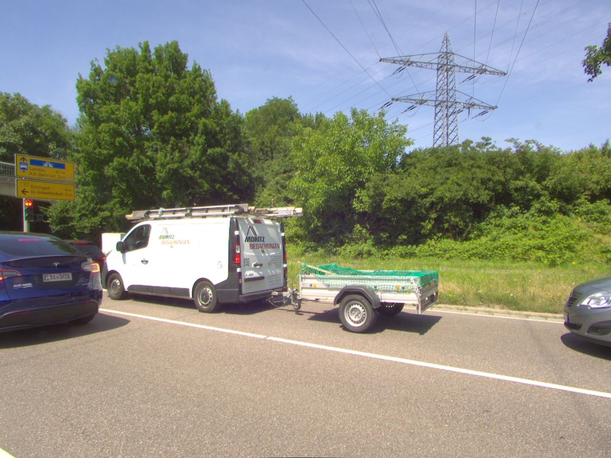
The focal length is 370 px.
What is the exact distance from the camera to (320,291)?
21.5ft

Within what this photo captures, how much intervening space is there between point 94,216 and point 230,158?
13.8 m

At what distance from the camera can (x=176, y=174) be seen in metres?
23.0

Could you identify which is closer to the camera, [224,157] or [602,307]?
[602,307]

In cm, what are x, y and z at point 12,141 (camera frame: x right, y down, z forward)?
(-2442, -700, 3105)

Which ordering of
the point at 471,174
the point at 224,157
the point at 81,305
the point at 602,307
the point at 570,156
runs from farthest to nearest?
the point at 224,157, the point at 570,156, the point at 471,174, the point at 81,305, the point at 602,307

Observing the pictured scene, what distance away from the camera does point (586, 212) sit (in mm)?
16965

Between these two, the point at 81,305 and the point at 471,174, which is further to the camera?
the point at 471,174

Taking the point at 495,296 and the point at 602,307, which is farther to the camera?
the point at 495,296

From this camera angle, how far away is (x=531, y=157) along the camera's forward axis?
17.8 m

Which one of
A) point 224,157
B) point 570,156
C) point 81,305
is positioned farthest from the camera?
point 224,157

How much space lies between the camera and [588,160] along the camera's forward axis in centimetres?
2029

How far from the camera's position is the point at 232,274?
726cm

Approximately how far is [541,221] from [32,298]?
61.9 ft

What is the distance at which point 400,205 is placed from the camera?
1790 centimetres

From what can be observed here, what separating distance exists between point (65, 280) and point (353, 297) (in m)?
4.41

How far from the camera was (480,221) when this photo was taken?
1859cm

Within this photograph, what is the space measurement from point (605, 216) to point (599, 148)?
6.24 m

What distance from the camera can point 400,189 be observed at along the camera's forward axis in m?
17.4

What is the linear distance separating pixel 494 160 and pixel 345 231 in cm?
788

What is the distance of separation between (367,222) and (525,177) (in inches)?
306

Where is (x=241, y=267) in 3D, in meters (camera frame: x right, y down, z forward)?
(-1.26, 0.74, 7.37)

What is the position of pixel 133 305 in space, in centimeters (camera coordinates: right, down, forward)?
(-382, 164, 823)
